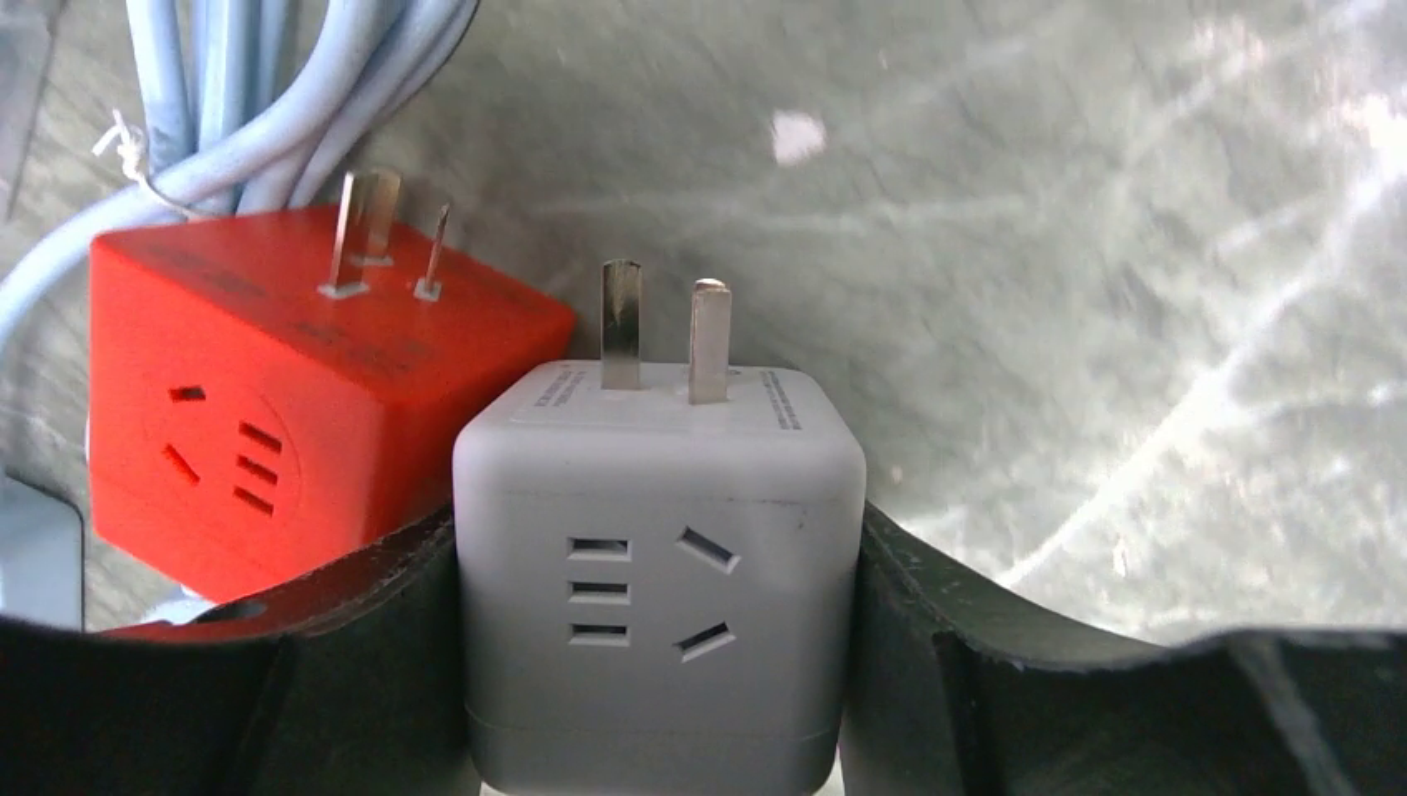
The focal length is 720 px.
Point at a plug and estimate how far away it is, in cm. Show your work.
Location: (661, 480)
Edge pixels: (457, 529), (858, 529)
Apparent span = 858 - 457 = 401 px
Physical span ≈ 5.4 cm
Depth = focal length × physical span / apparent span = 720 × 5.4 / 401 = 9.7 cm
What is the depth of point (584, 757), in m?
0.099
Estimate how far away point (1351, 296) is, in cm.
11.5
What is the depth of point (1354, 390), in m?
0.120
